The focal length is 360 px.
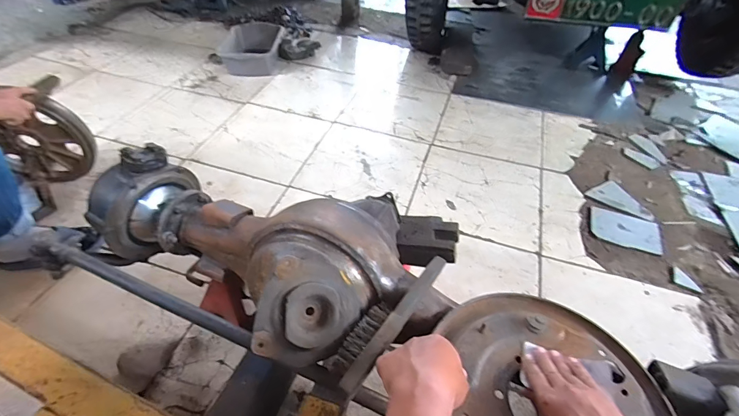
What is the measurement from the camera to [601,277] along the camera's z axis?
3.163ft

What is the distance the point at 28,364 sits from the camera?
621mm

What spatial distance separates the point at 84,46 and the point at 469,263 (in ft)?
6.749

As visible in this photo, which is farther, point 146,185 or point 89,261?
point 146,185

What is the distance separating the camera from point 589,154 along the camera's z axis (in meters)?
1.314

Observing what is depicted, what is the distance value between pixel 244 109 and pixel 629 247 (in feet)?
4.662

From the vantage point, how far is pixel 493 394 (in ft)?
1.431

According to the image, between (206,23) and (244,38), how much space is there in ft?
1.356

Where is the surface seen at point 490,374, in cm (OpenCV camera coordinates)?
(15.3, 21.1, 45.3)

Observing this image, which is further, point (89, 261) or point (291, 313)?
point (89, 261)

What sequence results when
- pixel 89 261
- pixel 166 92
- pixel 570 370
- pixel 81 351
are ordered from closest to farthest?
pixel 570 370
pixel 89 261
pixel 81 351
pixel 166 92

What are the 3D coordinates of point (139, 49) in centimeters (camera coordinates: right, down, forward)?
(-114.0, -78.1, 176.4)

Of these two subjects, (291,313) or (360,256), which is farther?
(360,256)

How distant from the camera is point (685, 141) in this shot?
4.576 feet

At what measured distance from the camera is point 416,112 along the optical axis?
1.484 metres

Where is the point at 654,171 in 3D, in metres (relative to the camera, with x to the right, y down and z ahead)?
(1.003, -0.127, 1.268)

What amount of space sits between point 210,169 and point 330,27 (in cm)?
116.7

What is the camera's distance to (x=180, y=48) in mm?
1776

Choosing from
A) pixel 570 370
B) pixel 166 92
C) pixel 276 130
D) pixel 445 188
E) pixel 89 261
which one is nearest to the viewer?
pixel 570 370

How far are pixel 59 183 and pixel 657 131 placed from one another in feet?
6.987

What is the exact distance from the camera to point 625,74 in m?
1.776

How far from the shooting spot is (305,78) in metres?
1.634

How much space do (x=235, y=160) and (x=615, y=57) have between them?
80.03 inches
